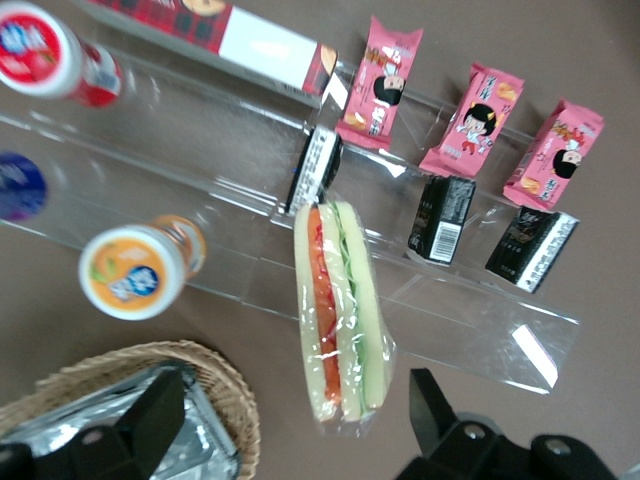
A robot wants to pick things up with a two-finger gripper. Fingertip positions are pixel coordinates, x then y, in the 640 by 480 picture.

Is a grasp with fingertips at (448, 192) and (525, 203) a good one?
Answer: No

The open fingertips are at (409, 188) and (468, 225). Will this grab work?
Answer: Yes

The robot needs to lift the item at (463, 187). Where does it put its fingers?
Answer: [[426, 266], [452, 171]]

